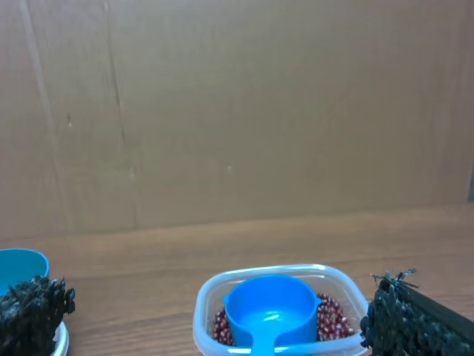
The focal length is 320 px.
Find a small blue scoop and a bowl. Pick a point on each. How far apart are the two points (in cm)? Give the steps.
Small blue scoop: pixel (273, 303), depth: about 34.4 cm
Bowl: pixel (327, 280), depth: about 34.0 cm
Difference across the image: about 6.3 cm
Depth difference = 34.4 - 34.0 = 0.4 cm
Total distance = sqrt(difference across the image^2 + depth difference^2) = sqrt(6.3^2 + 0.4^2) = 6.3 cm
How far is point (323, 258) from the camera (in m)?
0.492
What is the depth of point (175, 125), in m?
0.598
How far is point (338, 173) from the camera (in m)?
0.623
